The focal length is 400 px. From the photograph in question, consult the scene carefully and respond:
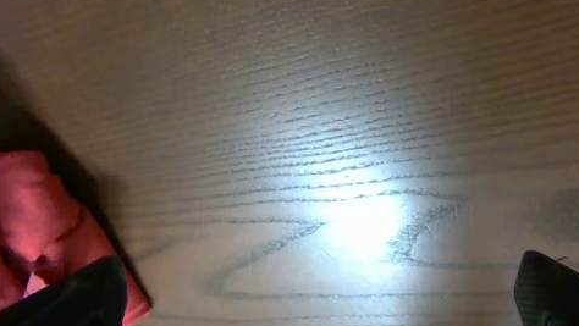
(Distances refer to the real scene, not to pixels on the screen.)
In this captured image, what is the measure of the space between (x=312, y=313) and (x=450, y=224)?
4.78 inches

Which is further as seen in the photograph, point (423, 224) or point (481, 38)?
point (423, 224)

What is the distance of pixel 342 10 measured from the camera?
0.655 ft

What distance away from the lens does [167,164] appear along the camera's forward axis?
264 mm

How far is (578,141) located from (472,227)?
7.6 cm

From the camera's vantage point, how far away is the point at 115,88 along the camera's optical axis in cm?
24.9

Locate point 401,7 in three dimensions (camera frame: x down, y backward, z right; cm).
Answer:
(-7.8, -19.3, 5.7)

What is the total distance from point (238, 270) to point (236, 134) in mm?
105

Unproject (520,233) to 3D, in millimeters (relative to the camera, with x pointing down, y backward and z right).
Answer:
(43, -231, 140)

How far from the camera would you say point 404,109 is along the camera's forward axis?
215 millimetres

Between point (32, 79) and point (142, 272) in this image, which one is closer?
point (32, 79)

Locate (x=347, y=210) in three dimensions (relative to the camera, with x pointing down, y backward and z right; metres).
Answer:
(0.030, -0.250, 0.037)

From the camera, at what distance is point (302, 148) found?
238 mm

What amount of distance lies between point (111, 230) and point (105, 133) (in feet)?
0.253

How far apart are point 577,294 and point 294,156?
0.590 feet

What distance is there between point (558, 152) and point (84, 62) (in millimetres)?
280

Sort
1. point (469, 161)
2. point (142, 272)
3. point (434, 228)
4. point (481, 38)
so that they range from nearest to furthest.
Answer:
point (481, 38)
point (469, 161)
point (434, 228)
point (142, 272)

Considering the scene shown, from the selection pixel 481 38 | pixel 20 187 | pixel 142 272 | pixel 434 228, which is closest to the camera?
pixel 481 38

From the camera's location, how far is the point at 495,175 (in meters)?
0.219

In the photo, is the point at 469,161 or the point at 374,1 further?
the point at 469,161

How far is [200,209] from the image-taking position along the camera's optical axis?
274 mm

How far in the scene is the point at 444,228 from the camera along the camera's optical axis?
24.1 cm

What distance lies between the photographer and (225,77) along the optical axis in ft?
0.754
